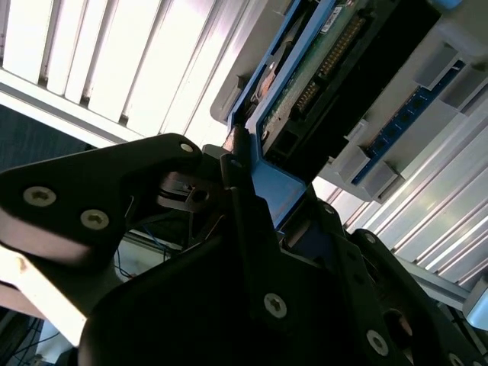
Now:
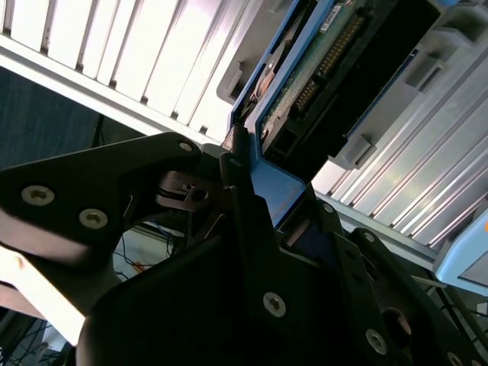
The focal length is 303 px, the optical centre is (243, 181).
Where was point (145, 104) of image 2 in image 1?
[124, 125]
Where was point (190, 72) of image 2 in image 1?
[178, 86]
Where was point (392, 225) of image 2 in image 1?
[416, 261]
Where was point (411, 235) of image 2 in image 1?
[438, 272]
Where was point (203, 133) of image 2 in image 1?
hidden
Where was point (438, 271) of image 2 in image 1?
[471, 314]
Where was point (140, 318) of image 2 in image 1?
on the gripper
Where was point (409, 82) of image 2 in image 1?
[449, 101]
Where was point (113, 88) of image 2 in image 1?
[87, 106]
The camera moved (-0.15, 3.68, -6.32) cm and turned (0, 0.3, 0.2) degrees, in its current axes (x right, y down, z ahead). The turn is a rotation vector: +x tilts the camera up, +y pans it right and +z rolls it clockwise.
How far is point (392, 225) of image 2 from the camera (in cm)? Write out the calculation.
Same point in image 1: (416, 261)
Lens distortion: small
Without the rotation = (416, 261) rotated by (0, -0.3, -0.2) degrees = (414, 260)
Disparity in y = 260 - 225 = 35 px
Pixels from centre = 260 - 181 = 79 px
Depth = (focal length × move down - pixels from centre × move ahead) / disparity = (303 × 3.68 - 79 × (-6.32)) / 35 = (1115.04 - (-499.28)) / 35 = 1614.32 / 35 = 46.1 cm
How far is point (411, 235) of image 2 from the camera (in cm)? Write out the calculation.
Same point in image 1: (438, 272)
Lens distortion: small
Without the rotation = (438, 272) rotated by (0, -0.3, -0.2) degrees = (436, 271)
Disparity in y = 271 - 235 = 36 px
Pixels from centre = 271 - 181 = 90 px
Depth = (focal length × move down - pixels from centre × move ahead) / disparity = (303 × 3.68 - 90 × (-6.32)) / 36 = (1115.04 - (-568.8)) / 36 = 1683.84 / 36 = 46.8 cm
